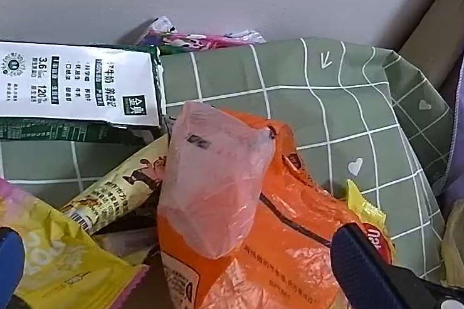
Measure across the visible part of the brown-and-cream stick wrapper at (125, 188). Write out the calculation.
Physical size ≈ 2.3 cm
Edges: (112, 170), (139, 207)
Size in the image = √((139 − 112)² + (207 − 170)²) = 46 px
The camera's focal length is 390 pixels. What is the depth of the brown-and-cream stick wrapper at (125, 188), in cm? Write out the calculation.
Distance from the camera = focal length × physical size ÷ size in the image = 390 × 2.3 ÷ 46 = 19.5 cm
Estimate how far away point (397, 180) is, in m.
0.30
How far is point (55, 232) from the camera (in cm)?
15.2
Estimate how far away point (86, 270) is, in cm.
14.0
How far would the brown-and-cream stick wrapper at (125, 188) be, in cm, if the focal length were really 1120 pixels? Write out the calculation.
Distance from the camera = focal length × physical size ÷ size in the image = 1120 × 2.3 ÷ 46 = 56.0 cm
